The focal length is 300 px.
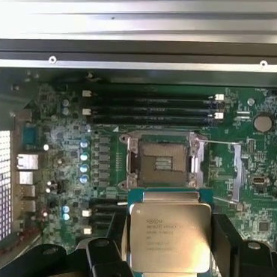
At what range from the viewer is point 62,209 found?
34.8cm

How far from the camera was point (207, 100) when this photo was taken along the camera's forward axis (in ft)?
1.11

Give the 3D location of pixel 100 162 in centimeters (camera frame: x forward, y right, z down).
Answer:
(34.9, -4.4, 2.9)

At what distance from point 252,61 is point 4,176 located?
0.26 m

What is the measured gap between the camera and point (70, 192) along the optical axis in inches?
13.94

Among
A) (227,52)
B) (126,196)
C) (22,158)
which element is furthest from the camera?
(126,196)

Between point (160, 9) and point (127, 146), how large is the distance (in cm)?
17.2

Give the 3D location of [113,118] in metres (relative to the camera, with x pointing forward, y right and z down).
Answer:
(0.345, -0.029, -0.023)

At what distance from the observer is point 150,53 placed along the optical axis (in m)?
0.19

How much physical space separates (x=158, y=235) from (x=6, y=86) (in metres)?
0.18

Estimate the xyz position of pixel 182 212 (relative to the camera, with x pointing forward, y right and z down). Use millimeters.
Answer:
(139, 21, 35)

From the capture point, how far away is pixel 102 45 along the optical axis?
0.635ft

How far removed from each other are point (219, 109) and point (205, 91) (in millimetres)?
28

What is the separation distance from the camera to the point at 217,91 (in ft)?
1.11

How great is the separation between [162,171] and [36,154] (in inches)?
5.67

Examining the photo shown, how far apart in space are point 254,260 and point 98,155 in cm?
27.0

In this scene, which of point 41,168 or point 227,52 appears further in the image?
point 41,168

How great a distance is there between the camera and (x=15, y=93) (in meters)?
0.27

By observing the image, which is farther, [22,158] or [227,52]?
[22,158]

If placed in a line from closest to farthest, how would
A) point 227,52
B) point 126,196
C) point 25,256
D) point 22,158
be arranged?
point 25,256 → point 227,52 → point 22,158 → point 126,196

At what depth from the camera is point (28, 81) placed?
295 millimetres

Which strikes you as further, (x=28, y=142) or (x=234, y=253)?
(x=28, y=142)

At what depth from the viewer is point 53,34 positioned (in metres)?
0.37
